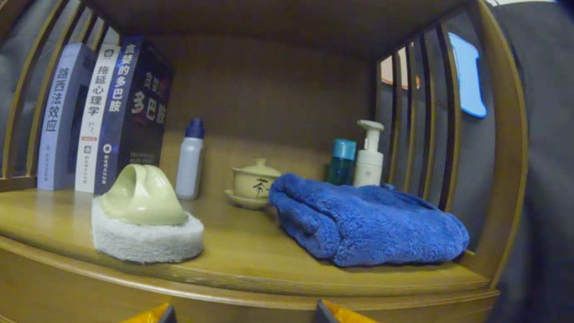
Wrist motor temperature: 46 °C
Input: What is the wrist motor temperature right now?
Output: 46 °C
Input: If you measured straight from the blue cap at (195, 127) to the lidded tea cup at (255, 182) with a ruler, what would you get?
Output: 5.3 in.
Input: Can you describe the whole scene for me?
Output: A wooden shelf with slatted sides holds a few upright books with Chinese titles on the left, next to a scrub brush with a pale green handle. Further along are a bottle with a dark blue cap, a small lidded tea cup on a saucer, and a folded blue towel with a pump bottle and a teal-capped bottle behind it. The orange tips of a gripper show at the bottom edge.
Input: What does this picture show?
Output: It shows a wooden shelf holding books, a scrub brush, a lidded tea cup, some bottles and a folded blue towel.
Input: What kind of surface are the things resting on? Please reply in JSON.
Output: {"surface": "wooden shelf"}
